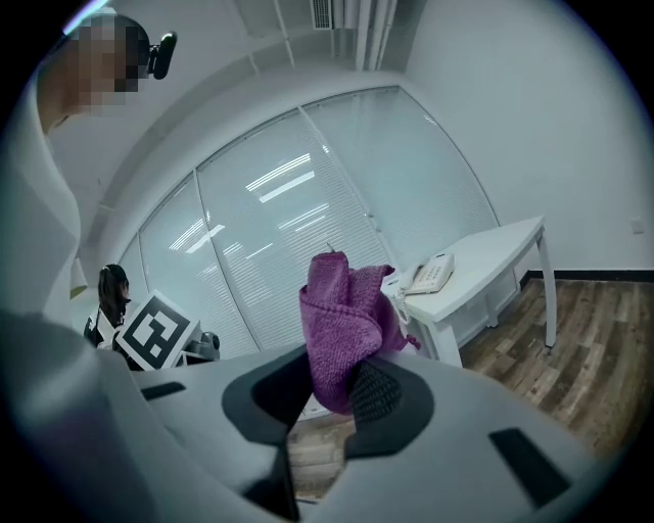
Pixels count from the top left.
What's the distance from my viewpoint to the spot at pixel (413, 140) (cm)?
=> 96.9 cm
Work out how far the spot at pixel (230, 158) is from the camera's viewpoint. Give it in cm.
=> 105.3 cm
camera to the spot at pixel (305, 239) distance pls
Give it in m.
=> 0.995 m
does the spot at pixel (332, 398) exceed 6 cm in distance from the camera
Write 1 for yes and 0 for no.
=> 1
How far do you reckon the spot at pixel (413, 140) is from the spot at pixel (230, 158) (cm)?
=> 154.4 cm
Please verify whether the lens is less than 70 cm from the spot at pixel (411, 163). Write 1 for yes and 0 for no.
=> 0
